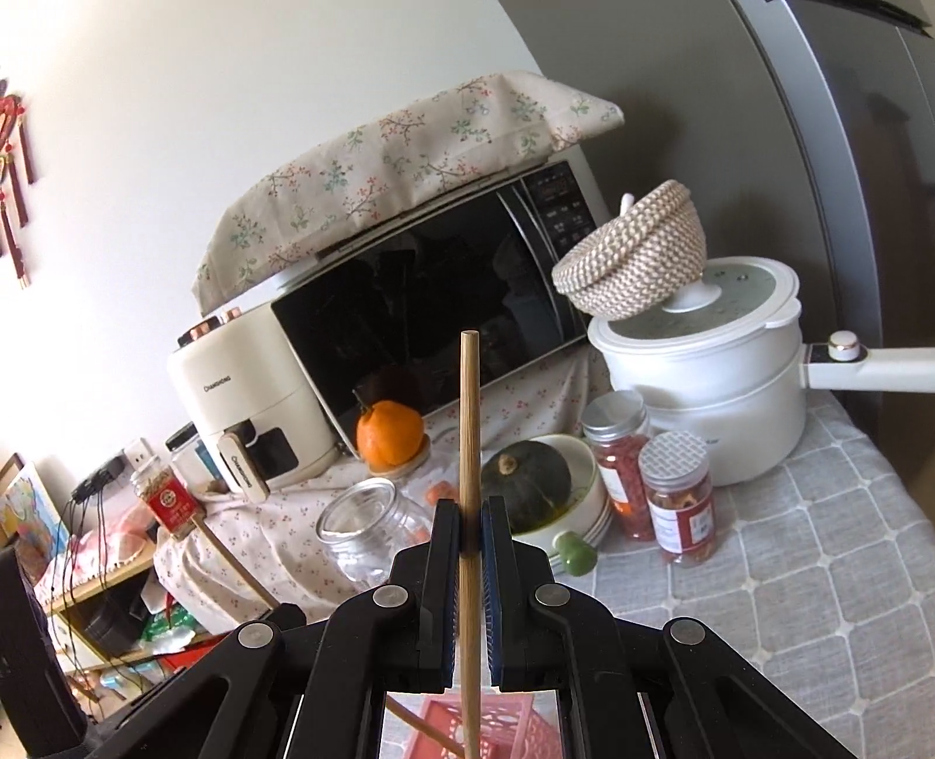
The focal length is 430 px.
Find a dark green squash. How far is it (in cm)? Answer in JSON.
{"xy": [527, 473], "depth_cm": 41.2}
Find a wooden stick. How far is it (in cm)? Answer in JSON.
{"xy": [472, 599], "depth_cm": 10.8}
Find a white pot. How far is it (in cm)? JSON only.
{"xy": [722, 367], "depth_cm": 32.0}
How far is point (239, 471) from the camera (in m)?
0.572
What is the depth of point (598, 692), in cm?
5.2
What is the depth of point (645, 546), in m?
0.385
